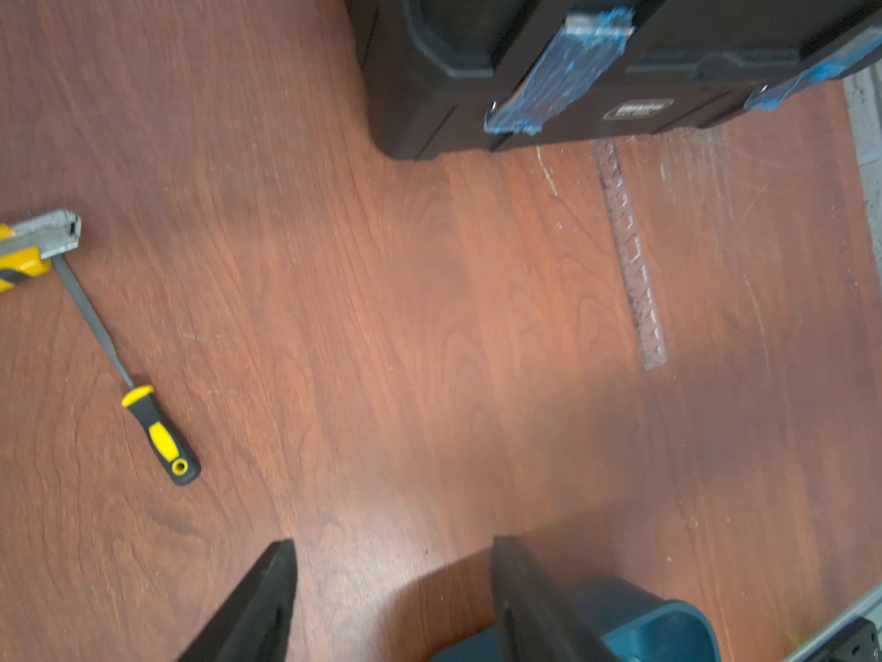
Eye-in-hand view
If a robot cleared objects in order of distance from the camera, farthest first, would the ruler @ (x=609, y=166) be cleared before the yellow-handled screwdriver @ (x=171, y=449)? Answer: Yes
In standard image pixel coordinates, would the check x(the yellow-handled screwdriver @ (x=171, y=449)) < x(the ruler @ (x=609, y=166)) pass? Answer: Yes
If a torch held at the camera lights two identical objects, which ends up lit more strongly, the yellow-handled screwdriver @ (x=171, y=449) or the ruler @ (x=609, y=166)? Answer: The yellow-handled screwdriver
If a gripper meant to grasp the rightmost of the ruler @ (x=609, y=166) or the yellow-handled screwdriver @ (x=171, y=449) in the image slipped onto the other one, which did it end up grasping? Answer: The yellow-handled screwdriver
